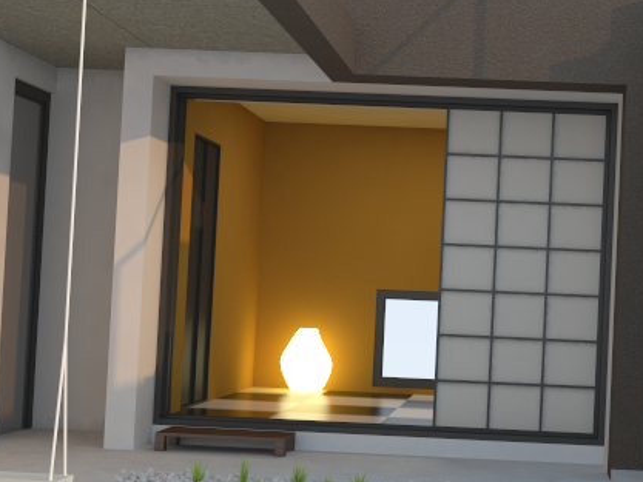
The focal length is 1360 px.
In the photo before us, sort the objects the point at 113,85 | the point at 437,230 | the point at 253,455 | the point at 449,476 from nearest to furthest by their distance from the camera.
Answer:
the point at 449,476
the point at 253,455
the point at 113,85
the point at 437,230

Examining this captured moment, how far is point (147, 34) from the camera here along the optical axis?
718 centimetres

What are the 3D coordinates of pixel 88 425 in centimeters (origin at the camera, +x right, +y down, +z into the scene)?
(-138, 111, 841)

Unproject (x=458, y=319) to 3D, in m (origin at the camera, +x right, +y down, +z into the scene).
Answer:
(0.78, 0.45, 7.75)

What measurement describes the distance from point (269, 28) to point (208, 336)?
9.77 feet

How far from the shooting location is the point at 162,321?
7.90 meters

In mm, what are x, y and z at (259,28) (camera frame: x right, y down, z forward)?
(-297, -1048, 6796)

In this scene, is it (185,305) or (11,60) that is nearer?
(11,60)

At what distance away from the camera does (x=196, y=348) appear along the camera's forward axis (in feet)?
29.0

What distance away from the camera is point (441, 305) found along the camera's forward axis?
7.77 metres

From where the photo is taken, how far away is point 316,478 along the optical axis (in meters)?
6.62

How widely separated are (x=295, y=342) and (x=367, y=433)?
2661 millimetres

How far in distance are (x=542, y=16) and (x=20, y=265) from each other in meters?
3.40

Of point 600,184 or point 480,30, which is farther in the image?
point 600,184

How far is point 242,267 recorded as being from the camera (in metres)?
10.1

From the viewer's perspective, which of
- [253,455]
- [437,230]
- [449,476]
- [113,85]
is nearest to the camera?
[449,476]

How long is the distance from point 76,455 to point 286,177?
3.92 m

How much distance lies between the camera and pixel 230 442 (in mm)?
7811

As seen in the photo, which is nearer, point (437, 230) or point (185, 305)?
point (185, 305)

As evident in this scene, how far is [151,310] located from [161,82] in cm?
127

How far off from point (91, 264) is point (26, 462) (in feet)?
5.99

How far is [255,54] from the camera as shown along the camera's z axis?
296 inches

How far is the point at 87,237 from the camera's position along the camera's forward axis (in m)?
8.45
